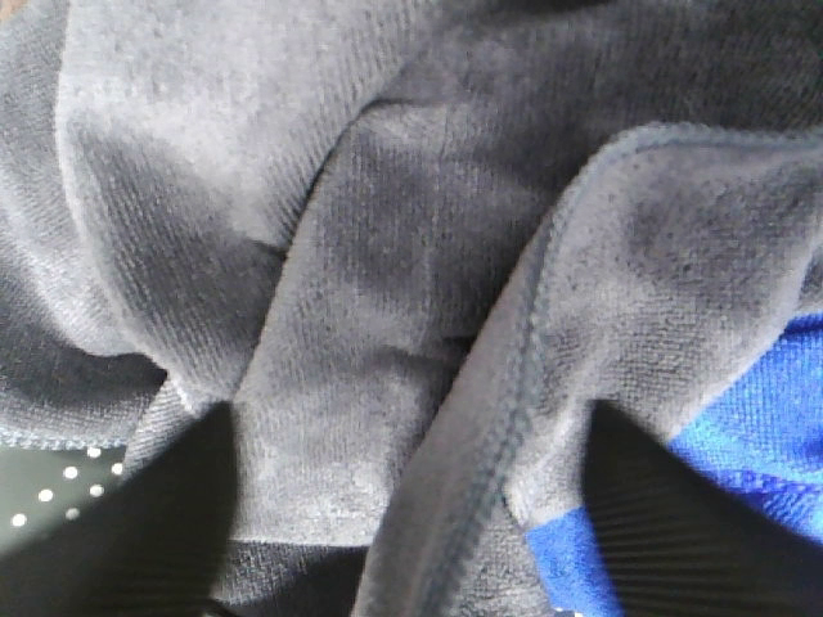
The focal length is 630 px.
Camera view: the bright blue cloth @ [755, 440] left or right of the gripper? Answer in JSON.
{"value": "right"}
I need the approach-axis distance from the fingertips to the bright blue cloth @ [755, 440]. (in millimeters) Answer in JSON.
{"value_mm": 20}
